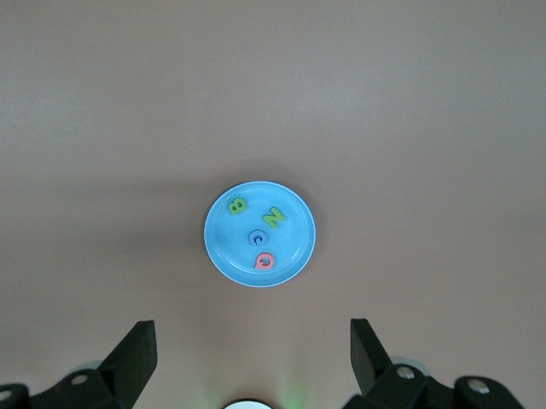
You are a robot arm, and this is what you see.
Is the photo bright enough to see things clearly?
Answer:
Yes, the lighting is soft and bright enough to see things clearly, though the corners are a bit darker.
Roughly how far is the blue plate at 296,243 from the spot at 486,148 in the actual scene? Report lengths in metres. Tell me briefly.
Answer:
approx 0.377 m
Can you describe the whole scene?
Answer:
A round blue plate sits on a plain, light greyish surface, with a few small letter-shaped pieces on it in green, blue and pinkish red. Two black gripper fingers reach in from the bottom corners, and part of a pale rounded object shows at the bottom edge between them.
